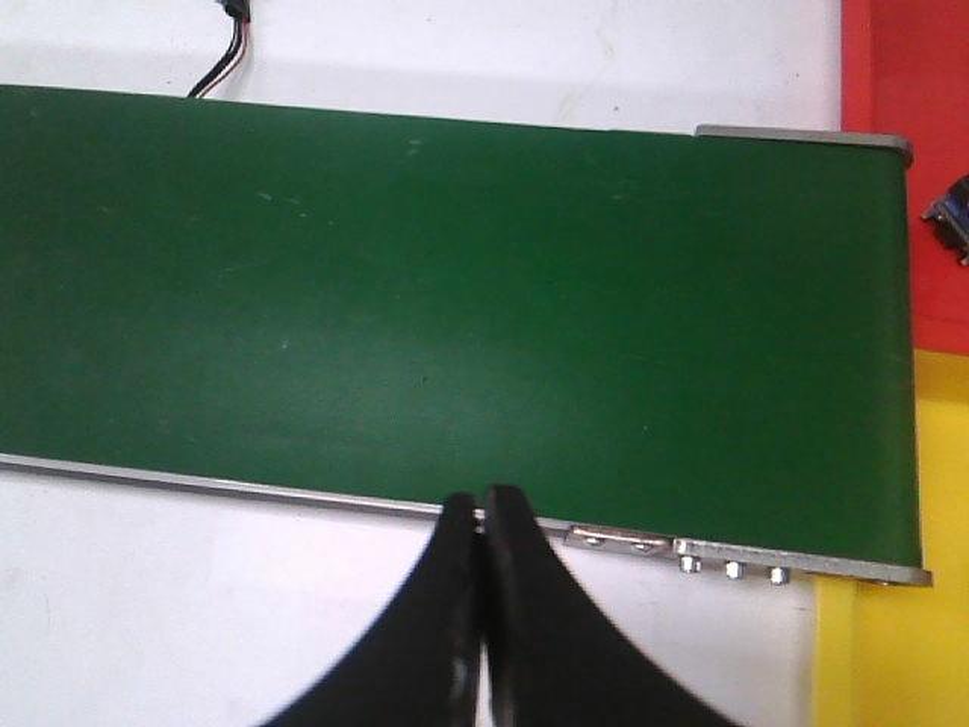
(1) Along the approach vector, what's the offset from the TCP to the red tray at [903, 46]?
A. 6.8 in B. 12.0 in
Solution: B. 12.0 in
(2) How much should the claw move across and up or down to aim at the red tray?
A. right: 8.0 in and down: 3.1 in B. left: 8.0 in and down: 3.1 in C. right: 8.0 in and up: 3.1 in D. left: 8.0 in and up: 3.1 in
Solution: C. right: 8.0 in and up: 3.1 in
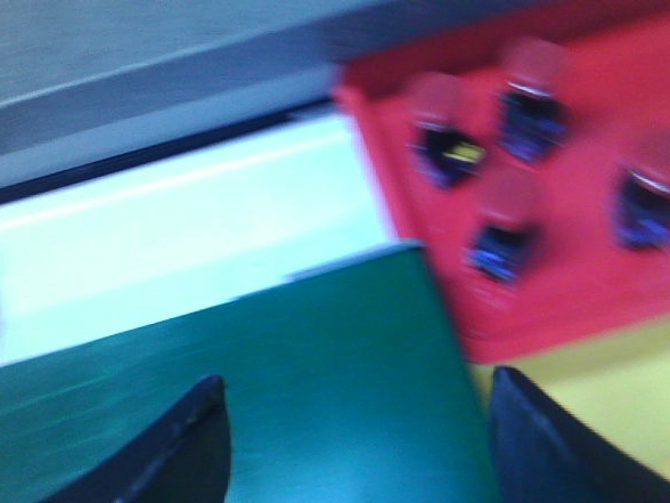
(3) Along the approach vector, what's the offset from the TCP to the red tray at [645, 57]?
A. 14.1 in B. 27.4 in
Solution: A. 14.1 in
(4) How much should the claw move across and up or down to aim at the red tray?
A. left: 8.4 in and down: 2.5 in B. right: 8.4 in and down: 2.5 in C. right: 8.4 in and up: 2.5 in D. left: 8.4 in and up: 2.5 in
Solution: C. right: 8.4 in and up: 2.5 in
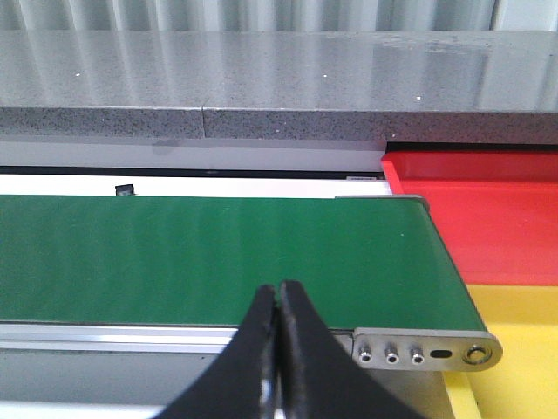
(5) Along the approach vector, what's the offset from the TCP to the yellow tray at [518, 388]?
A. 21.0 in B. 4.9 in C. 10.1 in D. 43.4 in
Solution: B. 4.9 in
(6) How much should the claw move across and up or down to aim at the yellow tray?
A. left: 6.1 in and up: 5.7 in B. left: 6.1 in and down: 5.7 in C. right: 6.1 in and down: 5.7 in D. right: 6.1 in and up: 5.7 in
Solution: C. right: 6.1 in and down: 5.7 in
